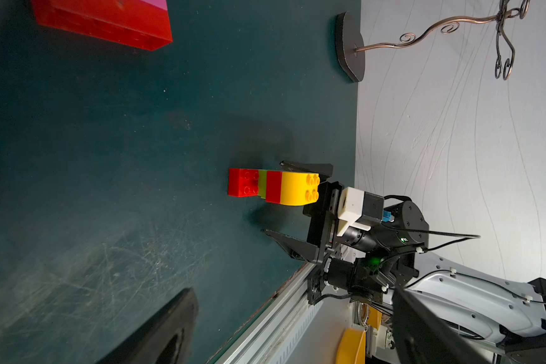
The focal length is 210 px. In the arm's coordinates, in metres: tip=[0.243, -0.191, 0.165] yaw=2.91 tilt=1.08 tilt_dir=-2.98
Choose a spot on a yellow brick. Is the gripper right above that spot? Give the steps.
Yellow brick: at (298, 184)
Where the gripper would land: (134, 237)
Gap right in the picture ≈ 0.108 m
Gap up in the picture ≈ 0.034 m
Picture right, in the arm's axes = (cos(yaw), sin(yaw)) = (cos(2.91), sin(2.91)) = (-0.973, 0.230)
Picture up, in the arm's axes = (-sin(yaw), cos(yaw)) = (-0.230, -0.973)
Move = gap right × picture right + gap up × picture up = 0.108 × (-0.973, 0.230) + 0.034 × (-0.230, -0.973) = (-0.113, -0.008) m
Goal = tip + move = (0.243, -0.191) + (-0.113, -0.008) = (0.130, -0.199) m
Length of the move = √((-0.113)² + (-0.008)²) = 0.113 m
Lined up (within 0.02 m)? 0.113 ≥ 0.02, so no
